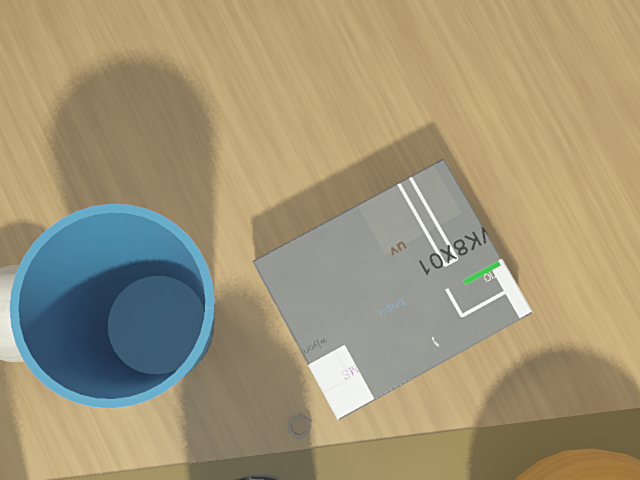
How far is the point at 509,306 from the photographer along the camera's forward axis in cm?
40.5

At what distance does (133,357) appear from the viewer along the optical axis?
1.399 ft

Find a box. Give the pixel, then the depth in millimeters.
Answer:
(391, 288), 407 millimeters

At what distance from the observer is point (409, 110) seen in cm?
44.7

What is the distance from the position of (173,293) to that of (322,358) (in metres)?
0.074

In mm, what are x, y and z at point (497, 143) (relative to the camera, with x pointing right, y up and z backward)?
(78, 43, -445)

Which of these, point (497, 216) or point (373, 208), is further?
point (497, 216)

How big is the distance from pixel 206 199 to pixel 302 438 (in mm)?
111

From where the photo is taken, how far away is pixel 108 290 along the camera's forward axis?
0.417 m

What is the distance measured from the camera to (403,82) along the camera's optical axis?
1.474ft

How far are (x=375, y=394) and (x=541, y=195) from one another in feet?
0.386

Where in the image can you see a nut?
(291, 430)

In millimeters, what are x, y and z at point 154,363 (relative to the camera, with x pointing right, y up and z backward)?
(-70, -52, -426)

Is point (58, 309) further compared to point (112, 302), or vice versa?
point (112, 302)

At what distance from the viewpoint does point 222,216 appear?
0.440 m

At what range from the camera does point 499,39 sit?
452 mm

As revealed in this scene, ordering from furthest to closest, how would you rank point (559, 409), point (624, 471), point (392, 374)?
1. point (559, 409)
2. point (392, 374)
3. point (624, 471)

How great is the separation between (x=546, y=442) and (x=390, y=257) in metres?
0.104

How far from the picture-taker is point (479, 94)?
0.448 m
